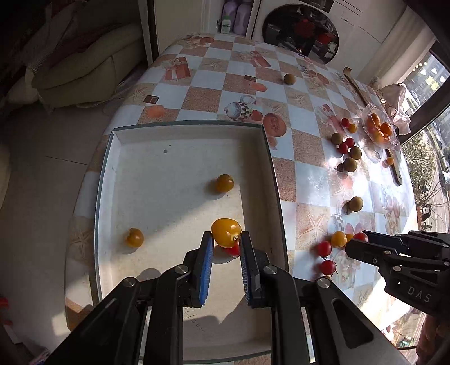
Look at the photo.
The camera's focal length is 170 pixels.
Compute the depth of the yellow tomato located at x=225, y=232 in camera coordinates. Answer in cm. about 11cm
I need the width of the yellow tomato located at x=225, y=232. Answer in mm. about 20mm
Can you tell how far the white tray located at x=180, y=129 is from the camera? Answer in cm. about 21cm
